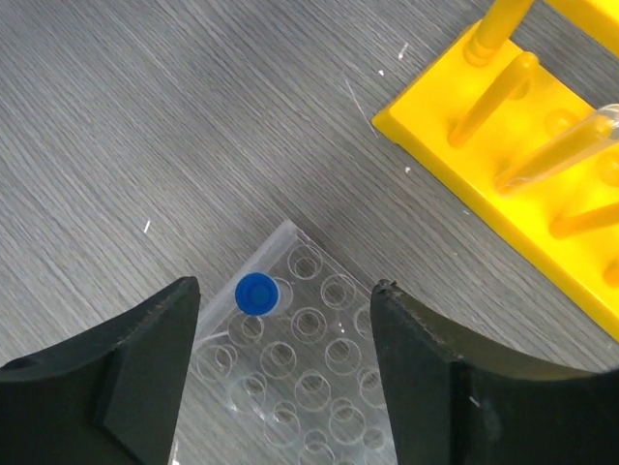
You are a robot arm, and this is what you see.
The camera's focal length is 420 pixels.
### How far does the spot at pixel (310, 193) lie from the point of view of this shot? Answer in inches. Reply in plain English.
Seen from the camera, the spot at pixel (310, 193) lies at a depth of 8.6 inches.

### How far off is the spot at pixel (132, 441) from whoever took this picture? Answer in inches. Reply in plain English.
From the lens, the spot at pixel (132, 441) is about 3.4 inches away.

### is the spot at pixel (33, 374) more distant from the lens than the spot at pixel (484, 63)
No

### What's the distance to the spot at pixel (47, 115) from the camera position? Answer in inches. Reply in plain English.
The estimated depth of the spot at pixel (47, 115) from the camera is 8.8 inches.

